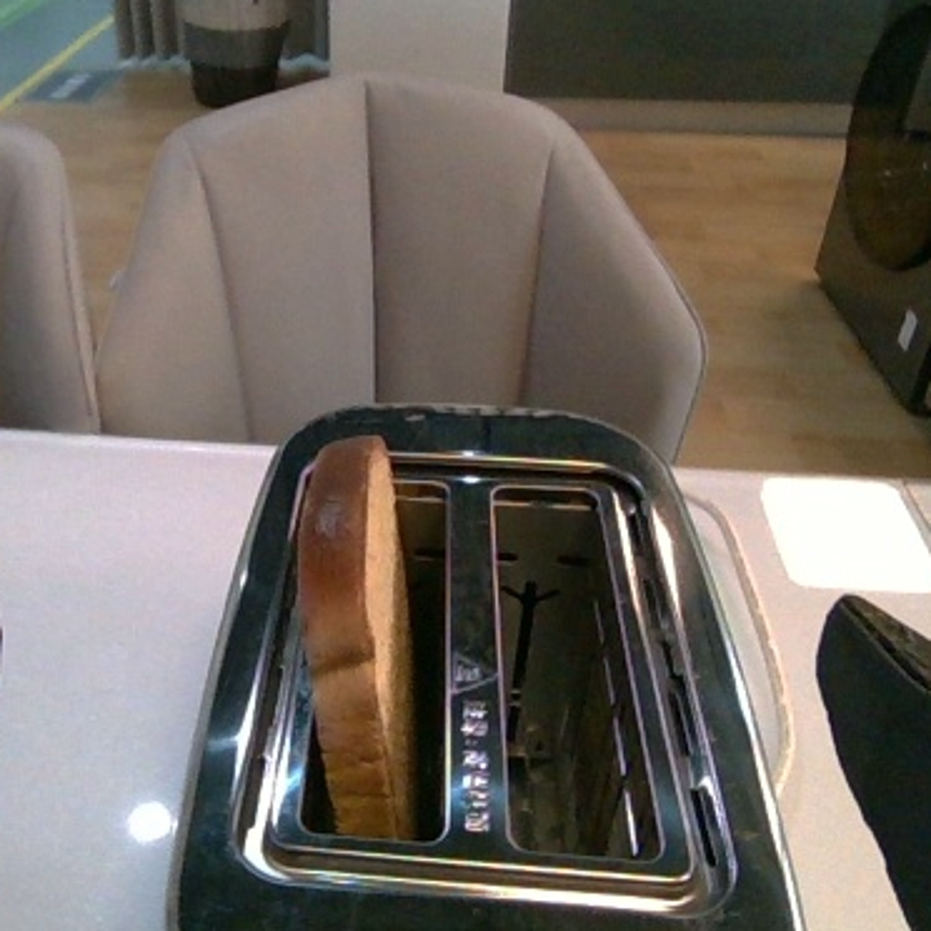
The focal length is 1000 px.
Q1. Q: in the tool frame, how should the end effector translate to align with the bread near column 351, row 639?
A1. left 2 millimetres, down 109 millimetres

Q2. Which way, up or down in the wrist camera picture, should the jaws move so they point straight at the silver toaster near column 489, row 929?
A2. down

Q3. How far forward until the jaws are level with the bread near column 351, row 639?
A3. 113 millimetres

Q4. how far forward along the gripper's axis is the silver toaster near column 489, row 929 relative to the finger tips
A4. 57 millimetres

